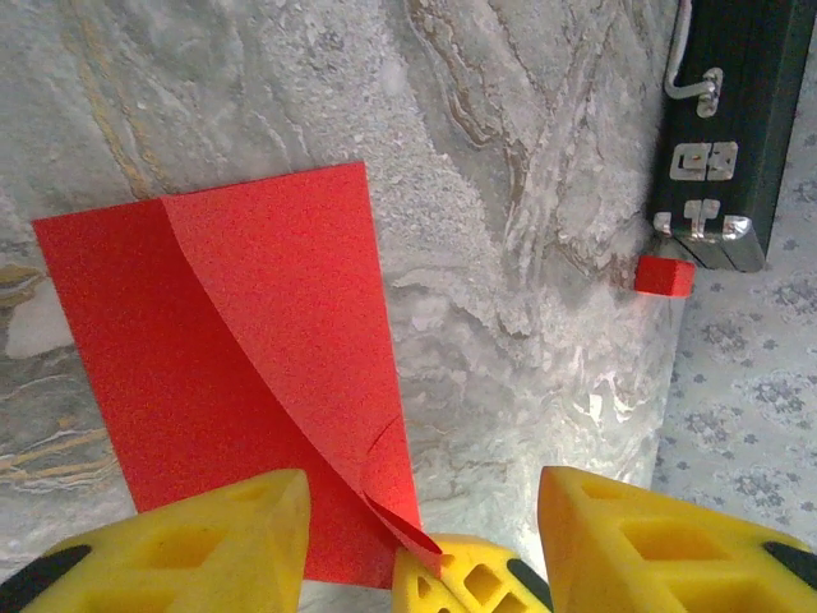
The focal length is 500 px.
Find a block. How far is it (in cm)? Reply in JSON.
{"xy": [664, 275], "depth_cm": 39.7}
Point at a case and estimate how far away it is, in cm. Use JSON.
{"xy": [747, 115], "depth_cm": 34.8}
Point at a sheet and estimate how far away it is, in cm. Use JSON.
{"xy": [217, 370], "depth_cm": 14.2}
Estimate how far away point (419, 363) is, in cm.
21.6
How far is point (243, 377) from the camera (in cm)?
14.8
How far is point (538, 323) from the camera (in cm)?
29.3
